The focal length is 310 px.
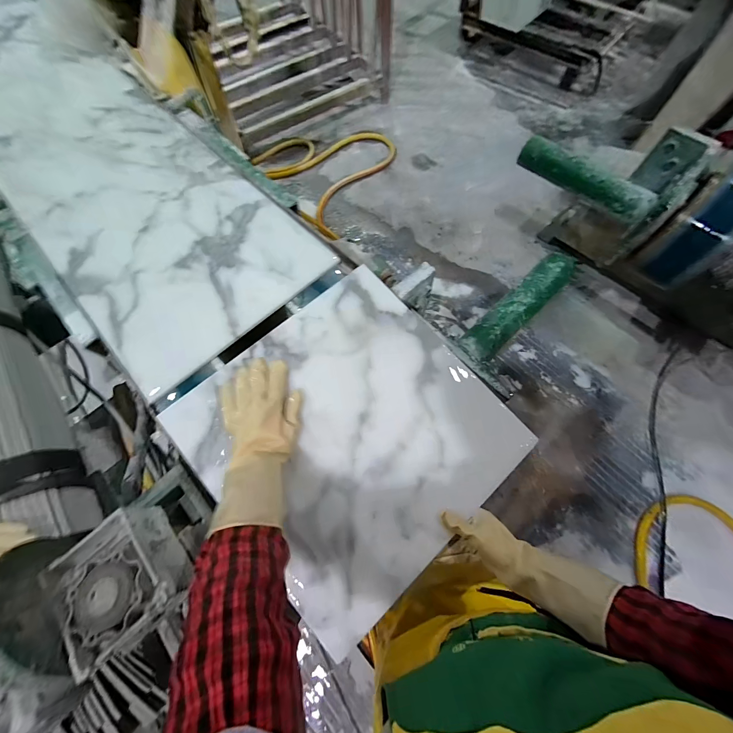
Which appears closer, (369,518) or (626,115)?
(369,518)

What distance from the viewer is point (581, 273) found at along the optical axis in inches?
61.10

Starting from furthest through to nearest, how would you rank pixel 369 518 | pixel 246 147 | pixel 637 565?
pixel 246 147
pixel 637 565
pixel 369 518

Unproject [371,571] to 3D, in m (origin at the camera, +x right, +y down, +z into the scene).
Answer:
(0.008, 0.304, 0.457)

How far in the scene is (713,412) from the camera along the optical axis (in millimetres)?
1290

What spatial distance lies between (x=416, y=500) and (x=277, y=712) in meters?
0.31

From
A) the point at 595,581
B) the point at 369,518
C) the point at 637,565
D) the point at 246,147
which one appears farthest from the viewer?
the point at 246,147

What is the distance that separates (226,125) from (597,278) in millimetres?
1746

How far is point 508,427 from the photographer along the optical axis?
0.53 meters

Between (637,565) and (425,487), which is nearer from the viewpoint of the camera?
(425,487)

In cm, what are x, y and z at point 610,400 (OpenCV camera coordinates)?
(103.1, 14.4, 130.3)

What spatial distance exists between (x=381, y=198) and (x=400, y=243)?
0.35 metres

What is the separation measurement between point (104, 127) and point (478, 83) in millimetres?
2263

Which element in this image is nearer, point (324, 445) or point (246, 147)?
point (324, 445)

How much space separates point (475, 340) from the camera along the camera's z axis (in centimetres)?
70.0

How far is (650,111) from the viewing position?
5.906 ft

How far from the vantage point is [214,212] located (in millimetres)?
712

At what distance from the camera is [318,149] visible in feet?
5.95

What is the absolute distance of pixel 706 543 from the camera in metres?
1.07

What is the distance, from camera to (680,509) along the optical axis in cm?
111.9

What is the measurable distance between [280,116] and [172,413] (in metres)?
2.10

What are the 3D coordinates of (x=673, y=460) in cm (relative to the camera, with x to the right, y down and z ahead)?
(119.4, 36.4, 120.1)

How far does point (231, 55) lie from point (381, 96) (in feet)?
4.31
